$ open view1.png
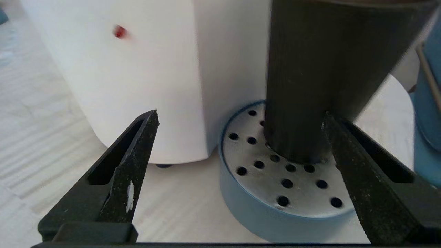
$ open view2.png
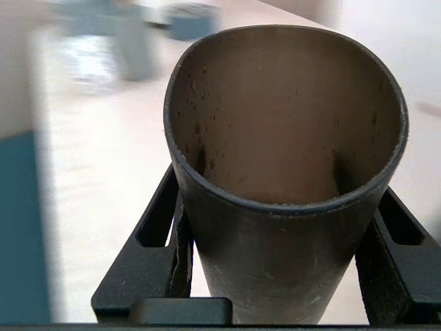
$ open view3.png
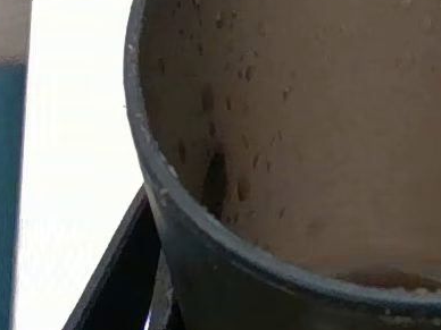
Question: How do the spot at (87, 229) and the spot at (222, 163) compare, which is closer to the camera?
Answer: the spot at (222, 163)

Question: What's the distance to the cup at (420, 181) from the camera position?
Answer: ~6 in

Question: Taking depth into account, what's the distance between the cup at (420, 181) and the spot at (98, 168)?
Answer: ~5 in

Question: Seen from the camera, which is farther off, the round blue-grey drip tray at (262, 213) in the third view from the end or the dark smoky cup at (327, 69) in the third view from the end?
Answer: the round blue-grey drip tray

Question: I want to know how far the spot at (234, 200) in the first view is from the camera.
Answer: ~7 in

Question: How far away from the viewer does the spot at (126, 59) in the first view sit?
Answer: ~5 in

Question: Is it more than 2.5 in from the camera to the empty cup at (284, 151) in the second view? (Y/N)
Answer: Y

